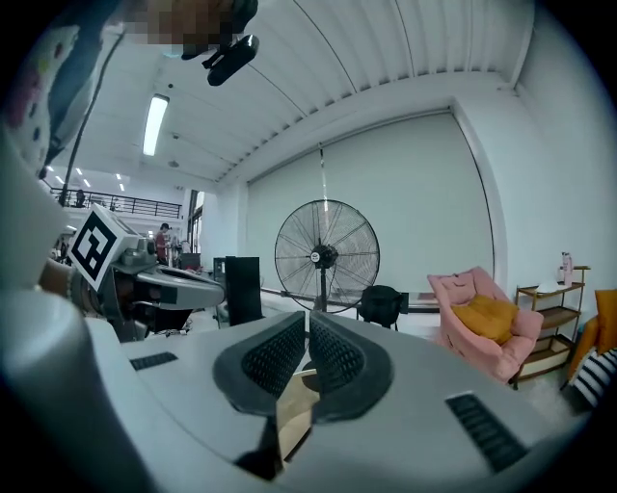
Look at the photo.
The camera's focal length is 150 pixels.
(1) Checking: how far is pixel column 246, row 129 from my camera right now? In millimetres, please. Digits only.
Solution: 1761
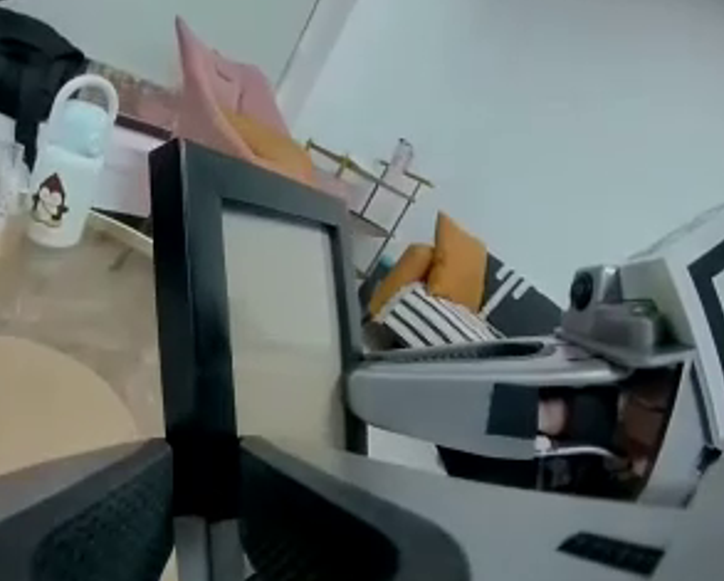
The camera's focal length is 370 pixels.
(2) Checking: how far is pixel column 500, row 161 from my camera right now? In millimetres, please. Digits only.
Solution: 2176
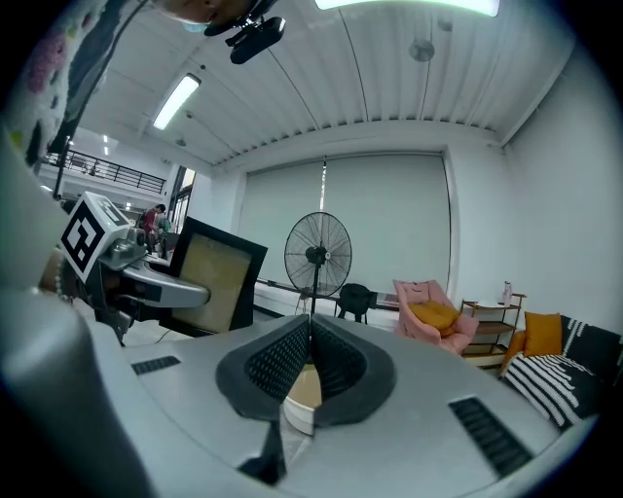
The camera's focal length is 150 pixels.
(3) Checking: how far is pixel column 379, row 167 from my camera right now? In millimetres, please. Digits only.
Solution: 1841
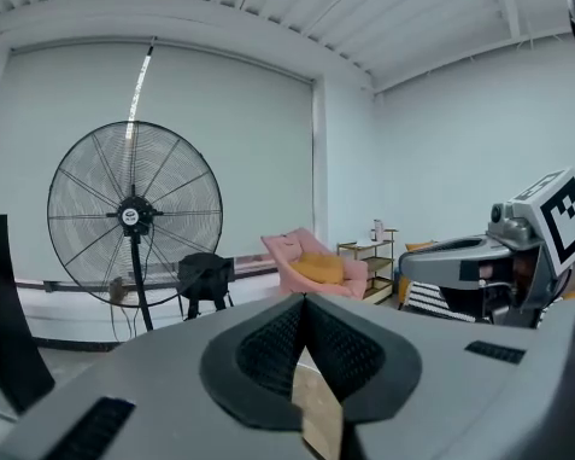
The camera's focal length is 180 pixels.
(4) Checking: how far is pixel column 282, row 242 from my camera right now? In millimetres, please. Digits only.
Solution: 1457
